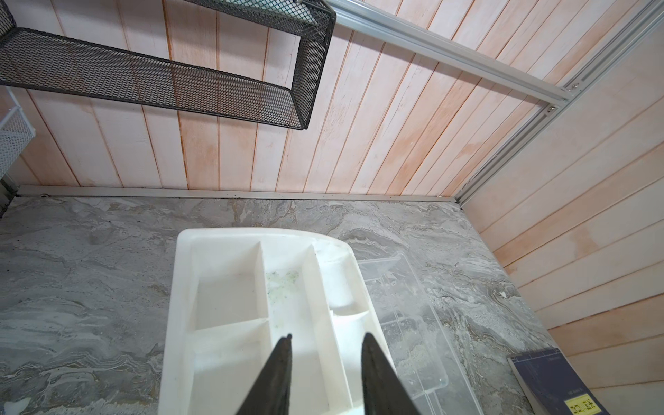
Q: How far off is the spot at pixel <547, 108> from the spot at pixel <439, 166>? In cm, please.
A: 30.0 cm.
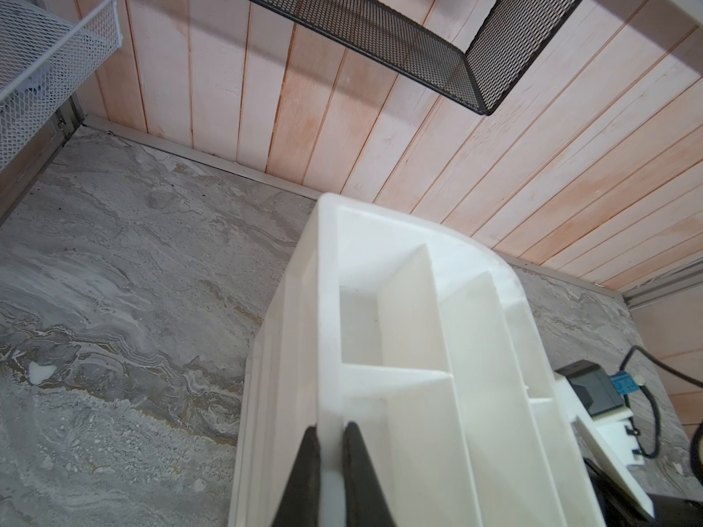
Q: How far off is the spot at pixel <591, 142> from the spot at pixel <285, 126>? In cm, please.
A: 45.2 cm.
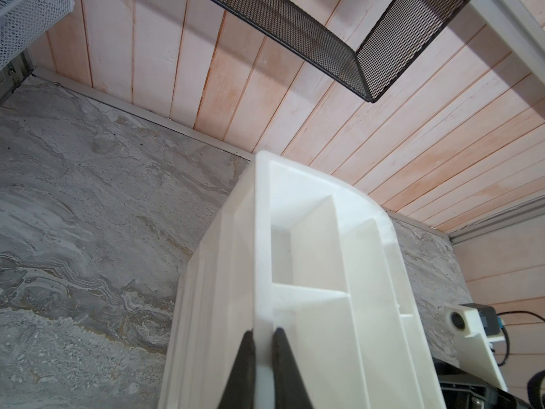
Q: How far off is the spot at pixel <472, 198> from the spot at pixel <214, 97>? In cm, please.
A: 72.5 cm.
